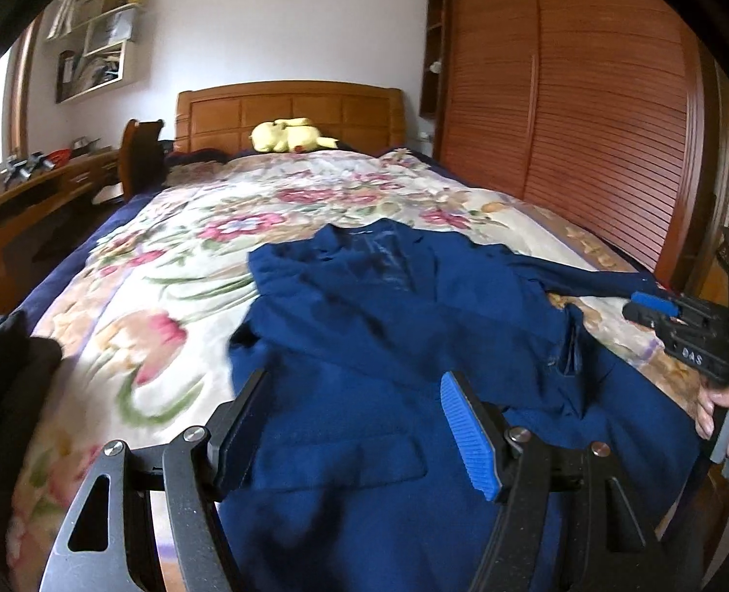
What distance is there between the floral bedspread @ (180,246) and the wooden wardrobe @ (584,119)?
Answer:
roughly 121.4cm
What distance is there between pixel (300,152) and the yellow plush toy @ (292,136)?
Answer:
roughly 10.1cm
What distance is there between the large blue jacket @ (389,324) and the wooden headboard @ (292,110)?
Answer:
roughly 166.1cm
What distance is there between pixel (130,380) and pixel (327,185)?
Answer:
roughly 97.7cm
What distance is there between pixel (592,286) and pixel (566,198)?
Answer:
roughly 56.1cm
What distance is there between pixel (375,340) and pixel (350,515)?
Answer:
roughly 18.0cm
